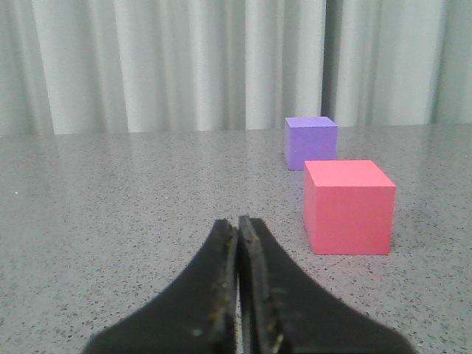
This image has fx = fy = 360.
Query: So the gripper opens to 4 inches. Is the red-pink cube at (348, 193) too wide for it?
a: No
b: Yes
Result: a: No
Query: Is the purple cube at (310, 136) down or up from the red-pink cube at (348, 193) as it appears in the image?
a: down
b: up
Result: b: up
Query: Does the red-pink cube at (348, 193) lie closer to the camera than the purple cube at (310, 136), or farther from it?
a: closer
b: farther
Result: a: closer
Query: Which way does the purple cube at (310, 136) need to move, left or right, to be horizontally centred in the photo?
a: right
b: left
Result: b: left
